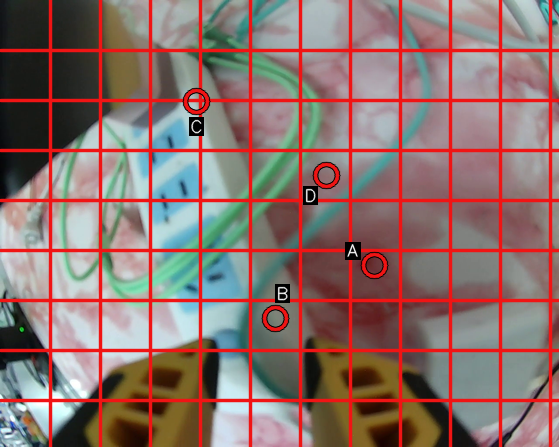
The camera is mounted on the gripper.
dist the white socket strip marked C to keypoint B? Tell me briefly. Around 0.097 m.
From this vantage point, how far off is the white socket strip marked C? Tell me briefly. Around 0.123 m.
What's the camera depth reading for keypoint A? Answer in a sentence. That's 0.110 m.
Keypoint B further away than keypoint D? No
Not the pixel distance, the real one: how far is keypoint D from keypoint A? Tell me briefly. roughly 0.043 m
